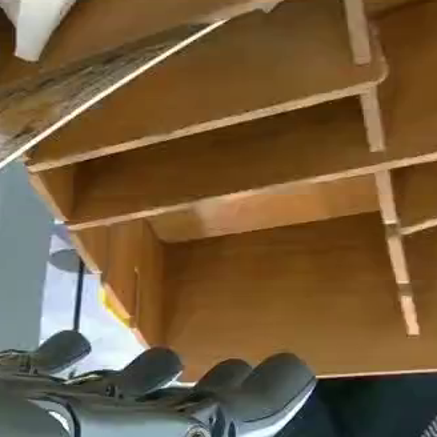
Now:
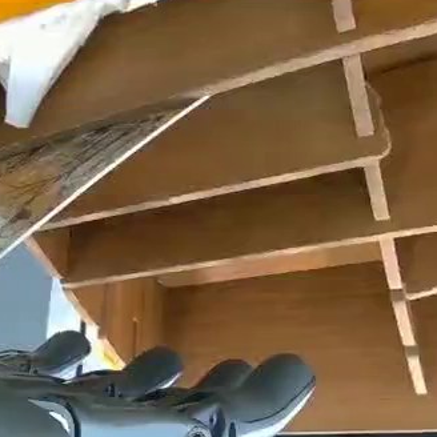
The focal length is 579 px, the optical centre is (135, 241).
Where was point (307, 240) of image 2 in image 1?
[306, 174]
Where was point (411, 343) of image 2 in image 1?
[404, 280]
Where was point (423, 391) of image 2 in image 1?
[415, 331]
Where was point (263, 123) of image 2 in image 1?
[264, 57]
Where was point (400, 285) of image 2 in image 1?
[394, 220]
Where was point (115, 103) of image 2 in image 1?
[122, 34]
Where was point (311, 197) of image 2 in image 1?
[309, 134]
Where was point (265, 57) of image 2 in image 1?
out of view
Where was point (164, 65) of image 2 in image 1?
out of view
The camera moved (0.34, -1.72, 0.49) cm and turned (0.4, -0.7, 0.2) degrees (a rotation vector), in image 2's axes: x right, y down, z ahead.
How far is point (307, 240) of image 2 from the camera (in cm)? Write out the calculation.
In image 1: (306, 174)
Lens distortion: small
Without the rotation = (306, 174) rotated by (-0.4, 0.7, -0.2) degrees = (313, 177)
Disparity in y = 177 - 240 = -63 px
Pixels from centre = 177 - 241 = -64 px
Depth = (focal length * move down - pixels from centre * move ahead) / disparity = (579 * (-1.72) - (-64) * 0.49) / (-63) = (-995.88 - (-31.36)) / (-63) = -964.52 / (-63) = 15.3 cm
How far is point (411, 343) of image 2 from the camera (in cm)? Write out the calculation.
In image 1: (404, 280)
Lens distortion: small
Without the rotation = (404, 280) rotated by (-0.4, 0.7, -0.2) degrees = (413, 283)
Disparity in y = 283 - 343 = -60 px
Pixels from centre = 283 - 241 = 42 px
Depth = (focal length * move down - pixels from centre * move ahead) / disparity = (579 * (-1.72) - 42 * 0.49) / (-60) = (-995.88 - 20.58) / (-60) = -1016.46 / (-60) = 16.9 cm
